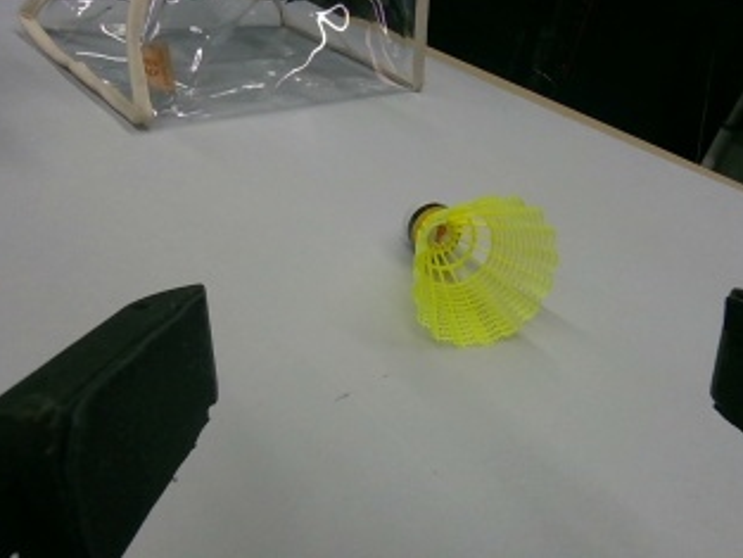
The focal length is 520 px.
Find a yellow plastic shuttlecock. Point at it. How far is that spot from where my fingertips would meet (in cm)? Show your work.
Where the fingertips would meet: pixel (460, 302), depth ≈ 11.2 cm
Yellow plastic shuttlecock: pixel (480, 290), depth ≈ 23.8 cm
Ahead = object depth - fingertip depth = 23.8 - 11.2 = 12.6 cm
Right of the fingertips ≈ 1.9 cm
Down from the fingertips ≈ 0.2 cm
Total distance = sqrt(ahead^2 + right^2 + down^2) = sqrt(12.6^2 + 1.9^2 + 0.2^2) = 12.7 cm
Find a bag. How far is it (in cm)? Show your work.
Position in the image: (183, 53)
Edge pixels: (51, 56), (423, 56)
Size in pixels = 423 - 51 = 372 px
True size ≈ 28.3 cm
Depth = focal length * true size / size in pixels = 520 * 28.3 / 372 = 39.6 cm
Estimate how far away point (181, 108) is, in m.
0.350
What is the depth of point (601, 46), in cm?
178.4
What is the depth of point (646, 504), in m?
0.174
